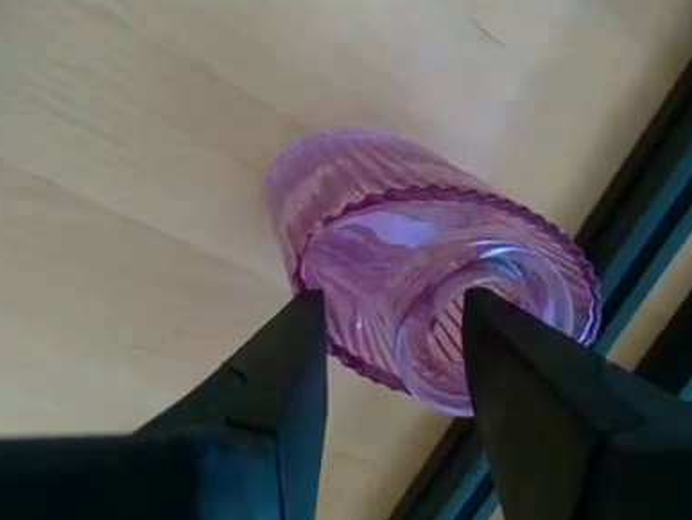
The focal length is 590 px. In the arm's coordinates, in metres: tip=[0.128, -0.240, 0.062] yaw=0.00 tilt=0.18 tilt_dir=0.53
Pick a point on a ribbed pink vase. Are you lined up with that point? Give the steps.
Ribbed pink vase: at (402, 234)
Spot straight below the gripper: (388, 322)
Gap right in the image ≈ 0.003 m
Gap up in the image ≈ 0.016 m
Image right, in the arm's axes = (cos(yaw), sin(yaw)) = (cos(0.00), sin(0.00)) = (1.000, 0.000)
Image up, in the arm's axes = (-sin(yaw), cos(yaw)) = (0.000, 1.000)
Move = gap right * image right + gap up * image up = 0.003 * (1.000, 0.000) + 0.016 * (0.000, 1.000) = (0.003, 0.016) m
Goal = tip + move = (0.128, -0.240) + (0.003, 0.016) = (0.131, -0.224) m
Length of the move = sqrt(0.003^2 + 0.016^2) = 0.016 m
Lined up (within 0.02 m)? 0.016 < 0.02, so yes
